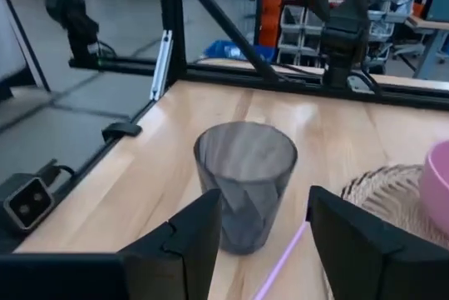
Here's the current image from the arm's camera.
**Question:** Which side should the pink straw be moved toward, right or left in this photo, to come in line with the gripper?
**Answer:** Left.

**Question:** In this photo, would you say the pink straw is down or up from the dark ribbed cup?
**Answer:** Down.

